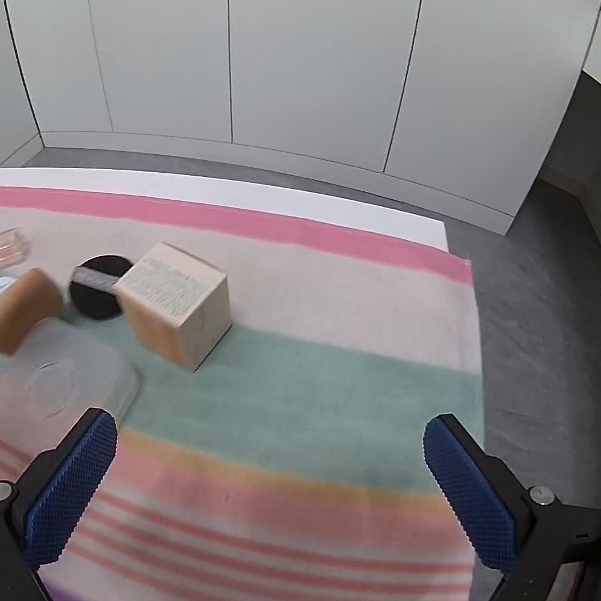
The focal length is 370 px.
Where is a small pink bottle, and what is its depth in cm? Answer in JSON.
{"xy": [7, 248], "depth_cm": 25.8}
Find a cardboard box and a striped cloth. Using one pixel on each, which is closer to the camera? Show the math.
Cardboard box: at (174, 296), depth ≈ 18.7 cm
Striped cloth: at (267, 548), depth ≈ 15.8 cm
Comparison: 15.8 < 18.7
Closer: striped cloth
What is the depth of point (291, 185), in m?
1.06
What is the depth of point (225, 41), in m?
0.78
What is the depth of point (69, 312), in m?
0.24
